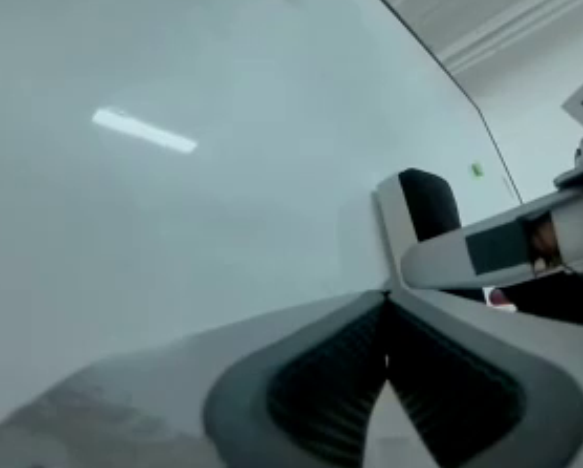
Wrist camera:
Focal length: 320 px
How far into the scene is the point at column 284, row 118, counting from the camera in centimetres? 17.0cm
ok so the point at column 347, row 223 and the point at column 451, row 5, which one is further away from the camera in this shot the point at column 451, row 5
Quick sanity check: the point at column 267, row 227 more than 6.6cm out from the camera? yep
how far away is the point at column 556, row 72 from the camera in this shot
Answer in centimetres. 174.0cm
Tell me which of the point at column 256, row 122 and the point at column 317, row 78 is more distant from the lens. the point at column 317, row 78
